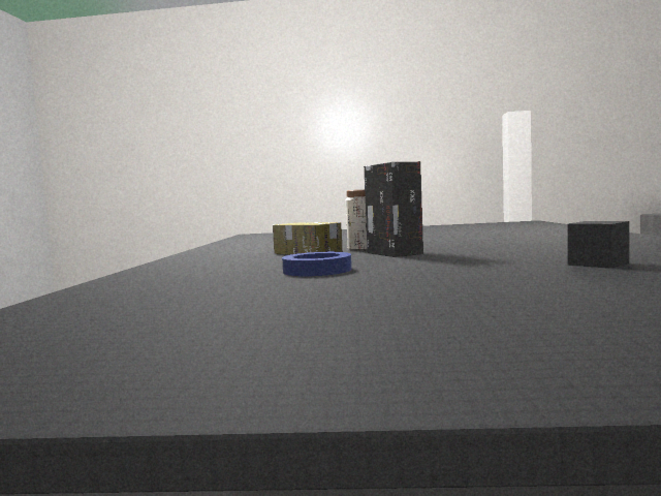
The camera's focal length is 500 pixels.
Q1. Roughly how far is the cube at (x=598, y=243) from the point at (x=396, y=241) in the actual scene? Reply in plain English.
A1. It's about 0.340 m.

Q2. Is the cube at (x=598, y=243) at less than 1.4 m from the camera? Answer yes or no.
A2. Yes.

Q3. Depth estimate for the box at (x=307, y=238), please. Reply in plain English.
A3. The depth is 1.014 m.

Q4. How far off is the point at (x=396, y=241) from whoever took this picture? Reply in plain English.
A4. It's 0.926 m away.

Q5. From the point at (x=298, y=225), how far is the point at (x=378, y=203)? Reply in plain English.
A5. Roughly 0.175 m.

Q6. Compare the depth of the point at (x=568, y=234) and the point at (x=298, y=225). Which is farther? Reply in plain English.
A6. My answer is the point at (x=298, y=225).

